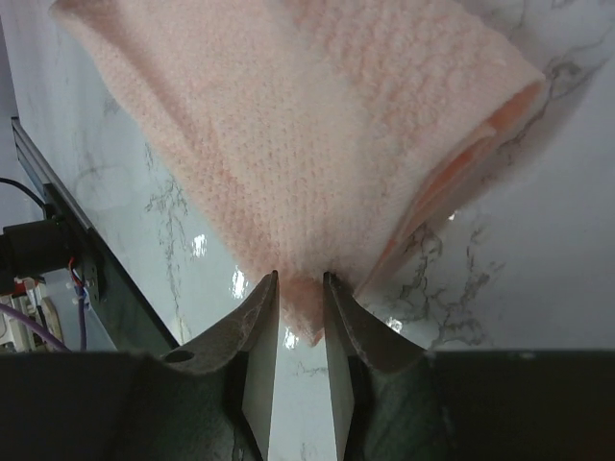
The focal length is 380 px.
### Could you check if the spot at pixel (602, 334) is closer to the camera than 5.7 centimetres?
Nope.

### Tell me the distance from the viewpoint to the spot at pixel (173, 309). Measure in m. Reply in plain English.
The z-distance from the camera to the spot at pixel (173, 309) is 0.293 metres.

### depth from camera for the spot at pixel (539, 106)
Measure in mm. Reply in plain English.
From the lens, the spot at pixel (539, 106) is about 91 millimetres away.

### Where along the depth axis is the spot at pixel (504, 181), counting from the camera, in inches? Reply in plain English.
Looking through the camera, the spot at pixel (504, 181) is about 4.0 inches away.

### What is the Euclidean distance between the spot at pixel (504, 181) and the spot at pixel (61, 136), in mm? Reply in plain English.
From the spot at pixel (504, 181) to the spot at pixel (61, 136) it is 470 millimetres.

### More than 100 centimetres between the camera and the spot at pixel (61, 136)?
Nope.

